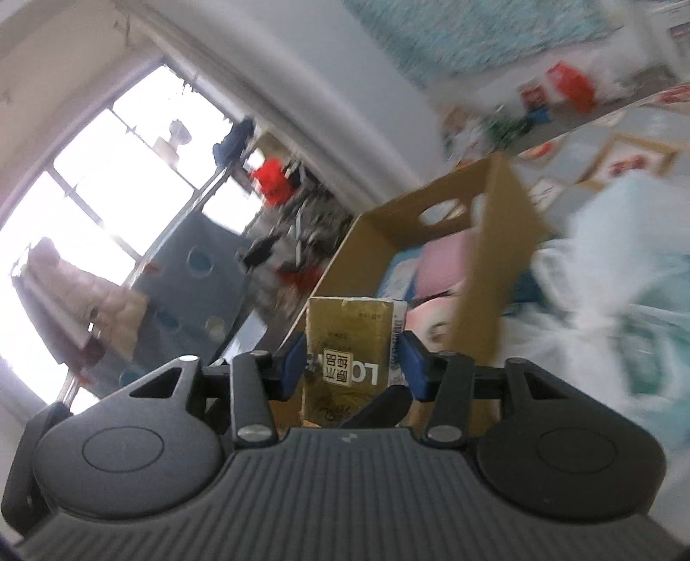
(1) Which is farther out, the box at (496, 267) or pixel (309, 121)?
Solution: pixel (309, 121)
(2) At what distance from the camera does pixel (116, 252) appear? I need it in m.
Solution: 2.088
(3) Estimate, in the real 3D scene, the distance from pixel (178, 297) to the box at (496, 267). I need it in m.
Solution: 2.330
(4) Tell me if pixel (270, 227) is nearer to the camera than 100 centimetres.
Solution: no
